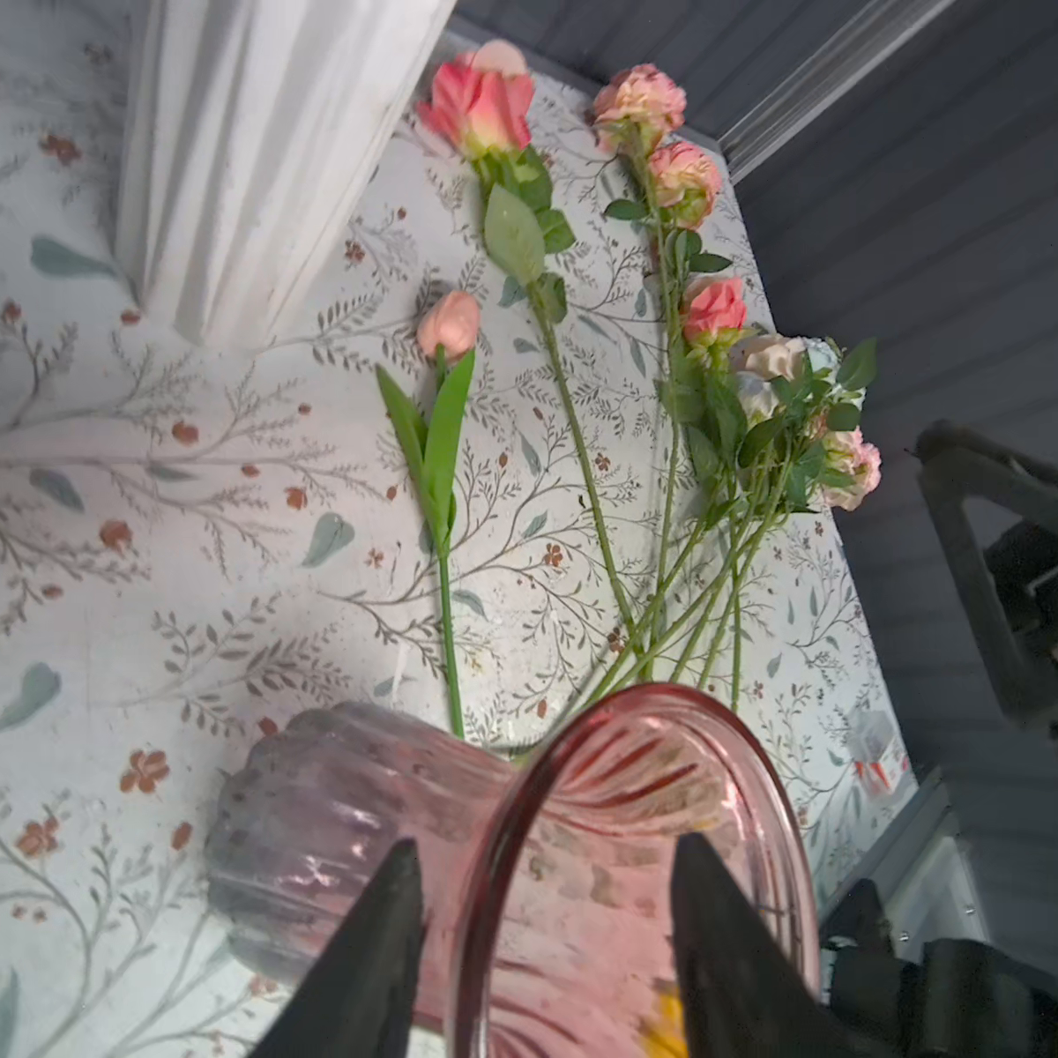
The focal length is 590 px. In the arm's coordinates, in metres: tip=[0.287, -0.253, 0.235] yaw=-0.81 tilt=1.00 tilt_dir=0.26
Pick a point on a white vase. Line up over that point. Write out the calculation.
White vase: at (272, 90)
Where the gripper would land: (525, 869)
Error right in the image ≈ -0.054 m
Error up in the image ≈ 0.192 m
Image right, in the arm's axes = (cos(yaw), sin(yaw)) = (cos(-0.81), sin(-0.81)) = (0.689, -0.724)
Image up, in the arm's axes = (-sin(yaw), cos(yaw)) = (0.724, 0.689)
Move = error right × image right + error up × image up = -0.054 × (0.689, -0.724) + 0.192 × (0.724, 0.689) = (0.102, 0.171) m
Target = tip + move = (0.287, -0.253) + (0.102, 0.171) = (0.389, -0.082) m
Distance to move = √(0.102² + 0.171²) = 0.199 m
Lined up before moving (within 0.02 m)? 0.199 ≥ 0.02, so no
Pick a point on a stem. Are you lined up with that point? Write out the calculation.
Stem: at (548, 332)
Where the gripper would land: (525, 869)
Error right in the image ≈ 0.160 m
Error up in the image ≈ 0.298 m
Image right, in the arm's axes = (cos(yaw), sin(yaw)) = (cos(-0.81), sin(-0.81)) = (0.689, -0.724)
Image up, in the arm's axes = (-sin(yaw), cos(yaw)) = (0.724, 0.689)
Move = error right × image right + error up × image up = 0.160 × (0.689, -0.724) + 0.298 × (0.724, 0.689) = (0.326, 0.089) m
Target = tip + move = (0.287, -0.253) + (0.326, 0.089) = (0.613, -0.164) m
Distance to move = √(0.326² + 0.089²) = 0.338 m
Lined up (within 0.02 m)? 0.338 ≥ 0.02, so no
